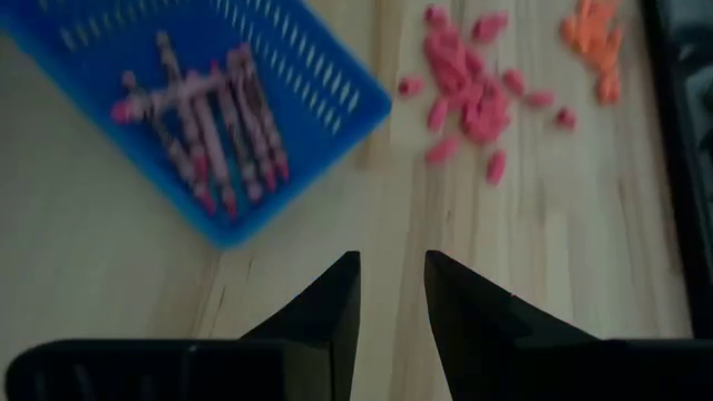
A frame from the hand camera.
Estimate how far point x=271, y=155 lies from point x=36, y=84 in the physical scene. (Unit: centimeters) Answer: 12.4 centimeters.
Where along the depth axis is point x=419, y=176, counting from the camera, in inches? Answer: 9.9 inches.
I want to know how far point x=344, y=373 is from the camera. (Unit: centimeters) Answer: 7.7 centimeters.
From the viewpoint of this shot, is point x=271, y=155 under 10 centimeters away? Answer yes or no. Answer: No.
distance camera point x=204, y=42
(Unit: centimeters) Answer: 22.0 centimeters.
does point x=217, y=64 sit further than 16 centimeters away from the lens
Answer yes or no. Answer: Yes.
